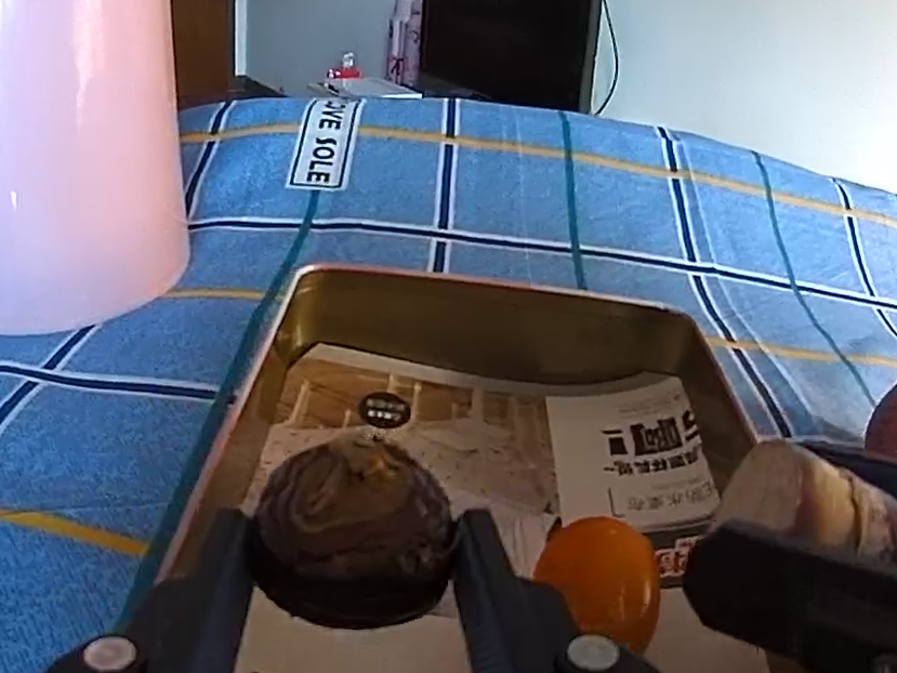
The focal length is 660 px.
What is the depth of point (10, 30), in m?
0.210
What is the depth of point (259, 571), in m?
0.111
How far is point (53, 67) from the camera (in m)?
0.227
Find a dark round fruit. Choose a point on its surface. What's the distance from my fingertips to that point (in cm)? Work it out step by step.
Where the fingertips would meet: at (350, 534), depth ≈ 13.1 cm
Dark round fruit: at (355, 542), depth ≈ 10.6 cm
Ahead = object depth − fingertip depth = 10.6 − 13.1 = -2.5 cm
Right of the fingertips ≈ 0.1 cm
Down from the fingertips ≈ -0.5 cm
Straight-line distance = √(ahead² + right² + down²) = √((-2.5)² + 0.1² + (-0.5)²) = 2.6 cm
